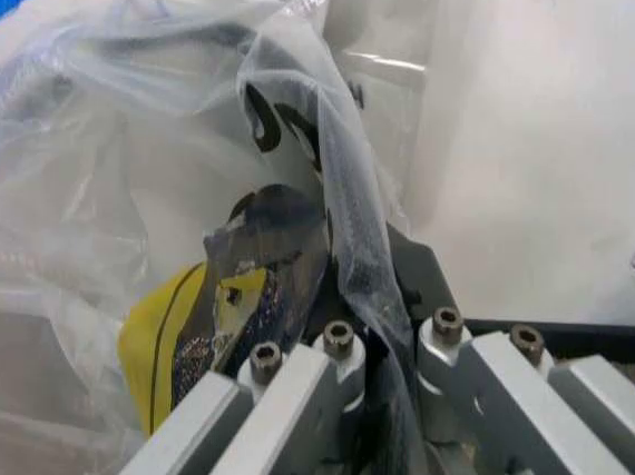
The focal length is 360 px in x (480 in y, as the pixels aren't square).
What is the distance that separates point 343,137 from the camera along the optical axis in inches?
3.92

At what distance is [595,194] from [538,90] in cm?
12.0

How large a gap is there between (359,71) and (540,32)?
0.512 feet

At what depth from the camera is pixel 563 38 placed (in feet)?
1.00

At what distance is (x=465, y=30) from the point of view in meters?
0.31

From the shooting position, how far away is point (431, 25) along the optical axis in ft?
0.95

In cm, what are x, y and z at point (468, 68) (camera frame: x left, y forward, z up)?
(-13.7, 32.6, 11.6)

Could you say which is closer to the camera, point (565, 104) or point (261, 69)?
point (261, 69)

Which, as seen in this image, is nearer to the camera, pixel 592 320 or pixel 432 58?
pixel 432 58

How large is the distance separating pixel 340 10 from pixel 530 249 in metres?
0.30

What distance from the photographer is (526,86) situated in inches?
12.91

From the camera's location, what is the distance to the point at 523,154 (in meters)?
0.36

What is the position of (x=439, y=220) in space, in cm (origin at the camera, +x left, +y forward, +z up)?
(-14.0, 41.5, 1.4)

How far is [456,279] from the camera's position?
1.506 feet

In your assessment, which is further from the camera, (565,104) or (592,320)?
(592,320)

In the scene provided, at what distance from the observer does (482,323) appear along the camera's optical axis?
0.48 m

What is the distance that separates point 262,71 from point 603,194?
0.41m

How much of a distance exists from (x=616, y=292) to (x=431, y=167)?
273mm

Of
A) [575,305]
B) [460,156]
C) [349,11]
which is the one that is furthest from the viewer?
[575,305]

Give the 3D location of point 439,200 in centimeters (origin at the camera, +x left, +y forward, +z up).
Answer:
(-13.6, 40.2, 3.1)

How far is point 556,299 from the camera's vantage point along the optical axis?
1.485 ft

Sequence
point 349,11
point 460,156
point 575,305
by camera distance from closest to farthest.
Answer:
point 349,11, point 460,156, point 575,305

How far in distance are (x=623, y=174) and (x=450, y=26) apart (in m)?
0.22
